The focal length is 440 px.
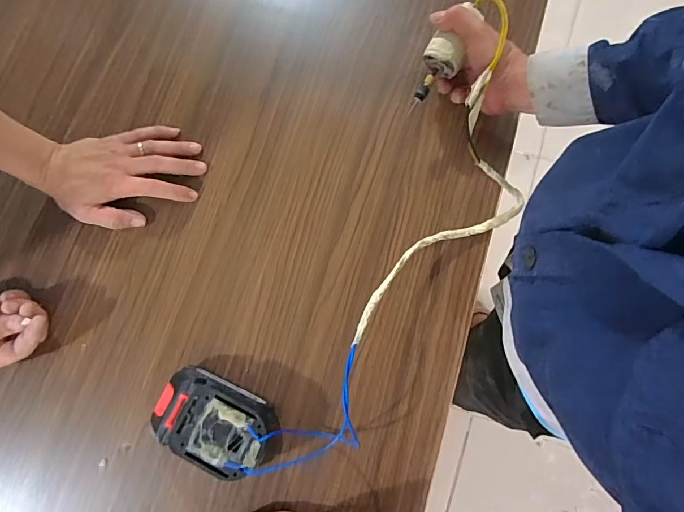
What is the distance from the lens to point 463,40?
1.538 ft

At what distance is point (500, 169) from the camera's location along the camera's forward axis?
0.521 m

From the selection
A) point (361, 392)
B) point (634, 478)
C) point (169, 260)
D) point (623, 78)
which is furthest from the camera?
point (169, 260)

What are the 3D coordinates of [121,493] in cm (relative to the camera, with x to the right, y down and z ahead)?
(-23.4, 25.2, 49.3)

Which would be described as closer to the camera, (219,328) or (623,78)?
(623,78)

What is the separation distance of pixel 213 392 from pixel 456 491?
106.9 centimetres

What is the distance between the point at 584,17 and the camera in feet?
4.977

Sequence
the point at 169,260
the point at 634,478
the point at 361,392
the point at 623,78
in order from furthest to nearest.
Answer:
the point at 169,260, the point at 361,392, the point at 623,78, the point at 634,478

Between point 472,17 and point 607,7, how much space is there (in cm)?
145.9

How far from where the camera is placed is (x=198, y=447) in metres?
0.442

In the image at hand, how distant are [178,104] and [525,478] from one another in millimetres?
1305

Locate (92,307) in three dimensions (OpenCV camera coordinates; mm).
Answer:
(-290, 60, 533)

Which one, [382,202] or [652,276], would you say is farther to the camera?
[382,202]

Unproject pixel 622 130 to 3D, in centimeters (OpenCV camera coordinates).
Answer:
(23.5, -10.6, 35.9)

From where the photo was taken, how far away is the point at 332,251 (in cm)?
51.7

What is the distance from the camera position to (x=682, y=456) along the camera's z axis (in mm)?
177

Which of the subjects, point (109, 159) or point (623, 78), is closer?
point (623, 78)

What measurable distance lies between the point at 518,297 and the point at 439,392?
7.18 inches

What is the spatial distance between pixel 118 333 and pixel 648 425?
1.688 ft

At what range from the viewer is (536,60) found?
1.451ft

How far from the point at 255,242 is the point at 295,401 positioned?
18.4 centimetres

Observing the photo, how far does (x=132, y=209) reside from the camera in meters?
0.541

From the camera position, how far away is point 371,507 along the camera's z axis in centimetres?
46.6
